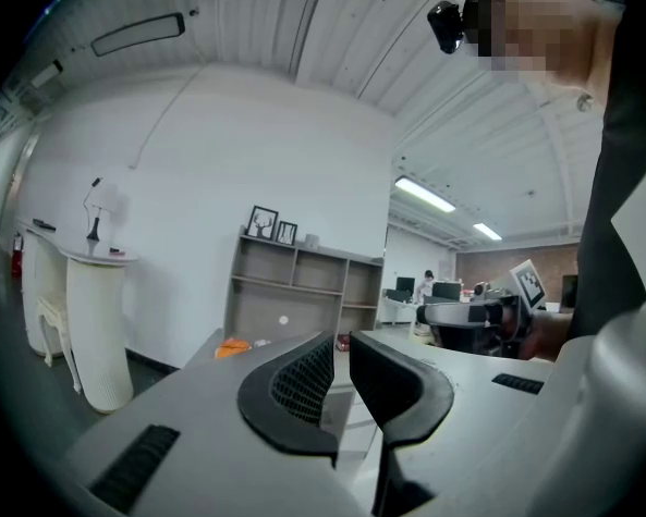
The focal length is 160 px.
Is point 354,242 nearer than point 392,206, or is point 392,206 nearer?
point 354,242

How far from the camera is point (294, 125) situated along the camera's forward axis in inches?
41.00

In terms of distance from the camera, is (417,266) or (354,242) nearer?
(354,242)

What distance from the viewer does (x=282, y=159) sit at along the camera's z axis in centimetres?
101.4

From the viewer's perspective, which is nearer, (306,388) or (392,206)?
(306,388)

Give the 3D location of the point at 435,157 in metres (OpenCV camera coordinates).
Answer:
(1.483, -1.365, 1.691)

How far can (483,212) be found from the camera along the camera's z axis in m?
2.48

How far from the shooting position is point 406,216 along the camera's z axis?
138.18 inches

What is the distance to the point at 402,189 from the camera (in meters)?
2.69

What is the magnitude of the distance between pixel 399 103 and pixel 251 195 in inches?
66.69

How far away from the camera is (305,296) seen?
1.02 m

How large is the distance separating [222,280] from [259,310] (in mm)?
281

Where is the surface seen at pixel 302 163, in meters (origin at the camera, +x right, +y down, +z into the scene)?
(-0.153, -0.657, 1.047)

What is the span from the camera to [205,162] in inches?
34.49

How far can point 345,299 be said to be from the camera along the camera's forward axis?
1090 mm

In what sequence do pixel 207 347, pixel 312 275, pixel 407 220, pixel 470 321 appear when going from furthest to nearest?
pixel 407 220 > pixel 312 275 > pixel 207 347 > pixel 470 321

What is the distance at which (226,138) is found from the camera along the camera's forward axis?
91.1 cm

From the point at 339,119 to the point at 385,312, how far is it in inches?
155.12

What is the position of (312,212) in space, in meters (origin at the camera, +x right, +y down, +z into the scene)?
(-0.073, -0.299, 1.054)

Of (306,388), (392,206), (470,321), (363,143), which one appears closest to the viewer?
(306,388)

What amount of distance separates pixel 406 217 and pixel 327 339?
411.2cm

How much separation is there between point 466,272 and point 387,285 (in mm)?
2625

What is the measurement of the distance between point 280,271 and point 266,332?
1.264 feet
